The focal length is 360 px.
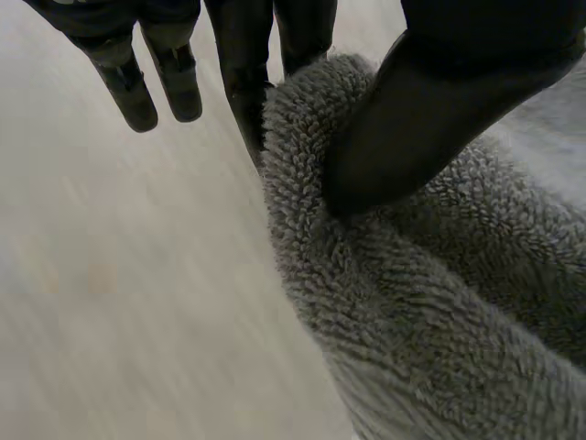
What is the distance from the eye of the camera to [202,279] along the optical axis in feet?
1.698

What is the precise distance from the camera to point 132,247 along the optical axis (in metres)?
0.498

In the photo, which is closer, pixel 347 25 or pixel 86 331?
pixel 86 331

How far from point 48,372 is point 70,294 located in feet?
0.314

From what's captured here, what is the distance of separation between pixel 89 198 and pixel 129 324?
0.181 meters

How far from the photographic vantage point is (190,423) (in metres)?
0.474

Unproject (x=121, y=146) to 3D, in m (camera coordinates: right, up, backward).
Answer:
(-0.250, 0.111, -0.519)

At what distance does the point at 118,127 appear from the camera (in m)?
0.521

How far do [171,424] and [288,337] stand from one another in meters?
0.192

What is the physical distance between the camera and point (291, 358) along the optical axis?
531 mm

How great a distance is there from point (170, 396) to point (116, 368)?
0.260 feet

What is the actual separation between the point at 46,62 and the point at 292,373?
0.569 metres

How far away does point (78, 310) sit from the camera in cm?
46.2

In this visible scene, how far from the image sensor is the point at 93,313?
46.7 cm

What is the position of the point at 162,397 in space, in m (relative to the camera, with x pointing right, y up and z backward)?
(-0.173, -0.230, -0.470)

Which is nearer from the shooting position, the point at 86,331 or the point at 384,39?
the point at 86,331

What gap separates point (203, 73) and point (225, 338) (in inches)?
16.52

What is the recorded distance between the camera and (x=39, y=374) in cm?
43.7

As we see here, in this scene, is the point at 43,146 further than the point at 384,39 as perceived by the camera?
No

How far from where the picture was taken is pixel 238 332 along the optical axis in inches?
20.36

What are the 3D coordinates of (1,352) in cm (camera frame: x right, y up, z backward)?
(-35.3, -15.6, -43.0)
